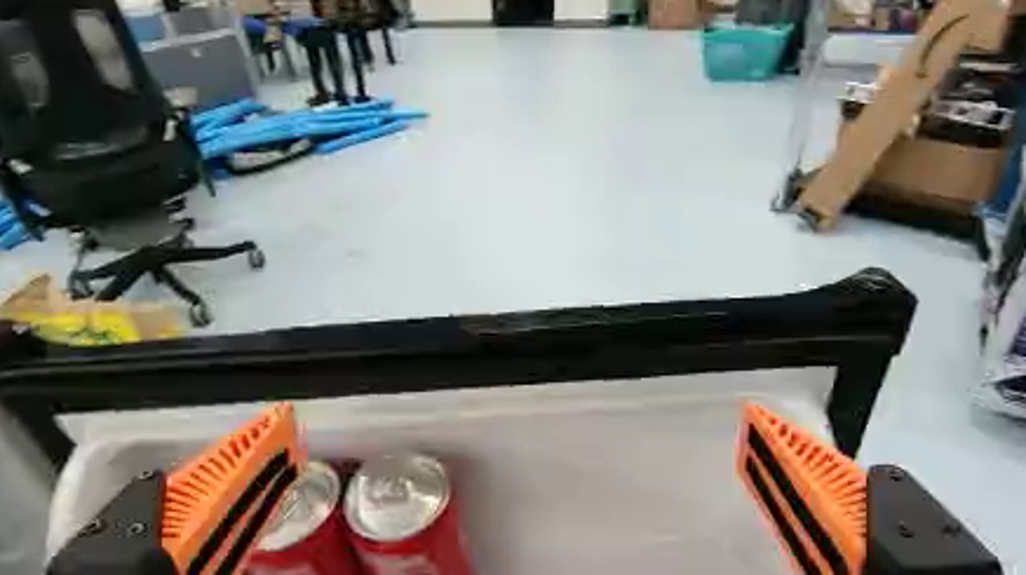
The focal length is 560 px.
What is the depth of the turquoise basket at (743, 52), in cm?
347.2
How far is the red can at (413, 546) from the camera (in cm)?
26.4
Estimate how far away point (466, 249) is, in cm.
208.9
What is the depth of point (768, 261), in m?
1.86
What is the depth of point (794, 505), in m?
0.14
